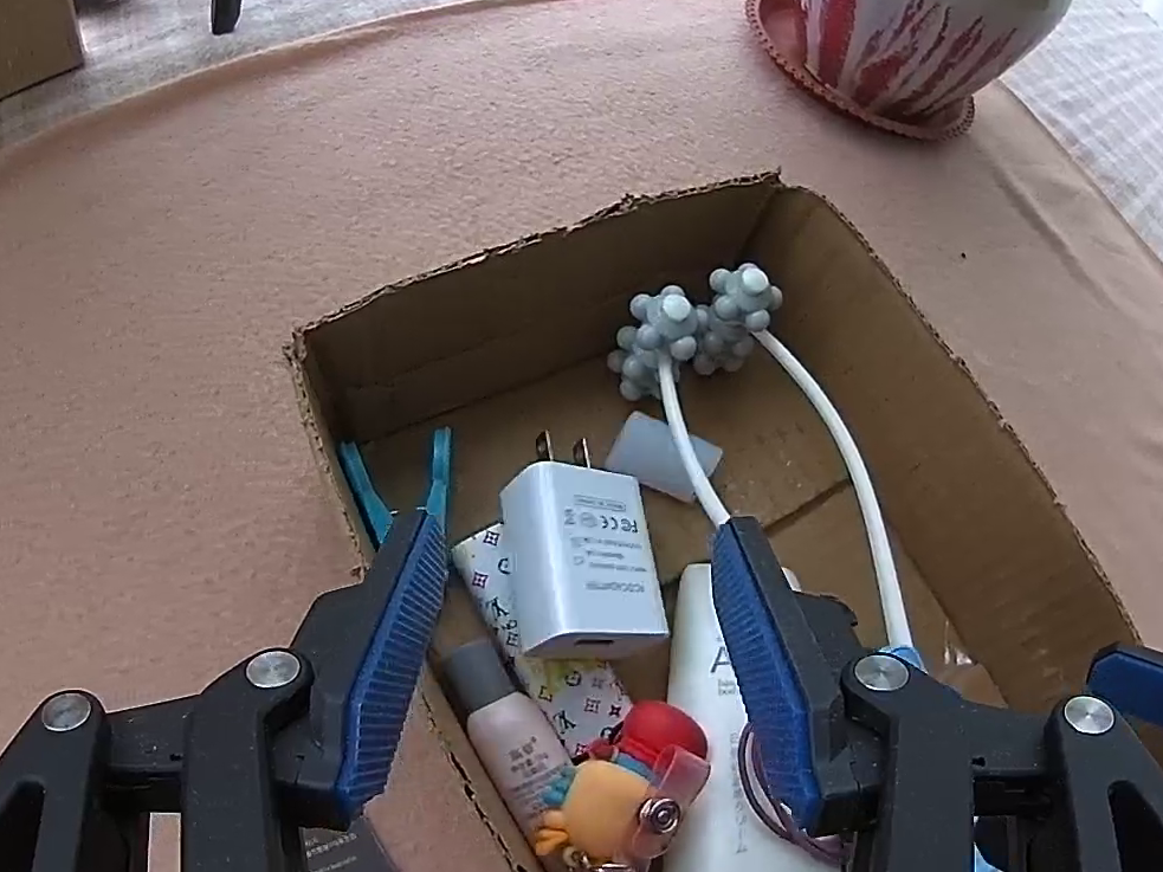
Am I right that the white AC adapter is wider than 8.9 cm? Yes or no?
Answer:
no
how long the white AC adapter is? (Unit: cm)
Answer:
5.1 cm
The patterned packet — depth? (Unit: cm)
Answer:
17.3 cm
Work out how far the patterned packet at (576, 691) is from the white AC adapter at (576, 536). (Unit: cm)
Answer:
4.2 cm
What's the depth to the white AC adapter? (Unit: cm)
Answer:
17.6 cm
